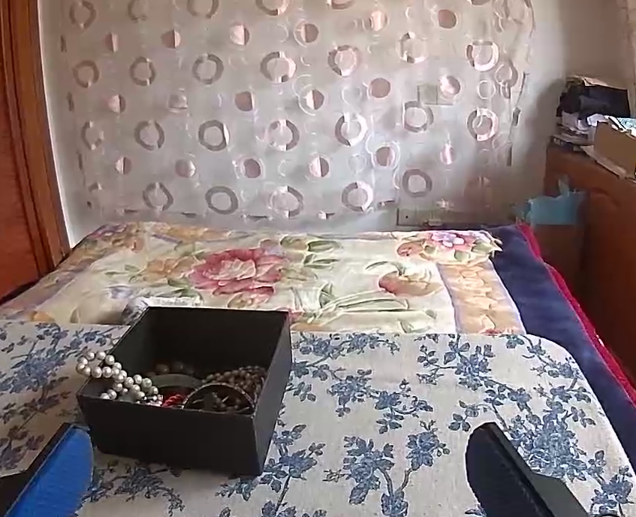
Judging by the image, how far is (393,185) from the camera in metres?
2.186

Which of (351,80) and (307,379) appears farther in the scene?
(351,80)

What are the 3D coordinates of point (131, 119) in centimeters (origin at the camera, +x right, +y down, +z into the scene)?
(-90.8, -70.4, 209.1)

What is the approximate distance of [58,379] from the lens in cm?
37.7

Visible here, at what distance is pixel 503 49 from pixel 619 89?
0.573 m

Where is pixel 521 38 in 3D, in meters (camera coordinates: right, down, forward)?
(0.967, -1.044, 1.854)

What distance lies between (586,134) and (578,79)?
277 mm

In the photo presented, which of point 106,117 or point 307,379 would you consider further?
point 106,117

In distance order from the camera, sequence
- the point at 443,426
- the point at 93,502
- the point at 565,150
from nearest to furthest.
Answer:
the point at 93,502
the point at 443,426
the point at 565,150

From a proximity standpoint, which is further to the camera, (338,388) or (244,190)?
(244,190)

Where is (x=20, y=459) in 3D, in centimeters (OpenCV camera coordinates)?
(-22.8, 15.1, 27.8)

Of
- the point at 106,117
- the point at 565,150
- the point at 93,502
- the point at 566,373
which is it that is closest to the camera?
the point at 93,502

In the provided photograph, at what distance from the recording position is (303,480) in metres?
0.279

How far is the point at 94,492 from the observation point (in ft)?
0.849

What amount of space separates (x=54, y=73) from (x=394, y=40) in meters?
1.693

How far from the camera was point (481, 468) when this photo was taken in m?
0.098

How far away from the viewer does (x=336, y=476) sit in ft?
0.924

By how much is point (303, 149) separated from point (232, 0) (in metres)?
0.798

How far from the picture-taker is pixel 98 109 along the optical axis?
6.782ft

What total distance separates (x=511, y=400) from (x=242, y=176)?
6.517 ft

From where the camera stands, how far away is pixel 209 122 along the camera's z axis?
82.36 inches

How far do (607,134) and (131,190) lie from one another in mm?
2218

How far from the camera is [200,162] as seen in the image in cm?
217.0
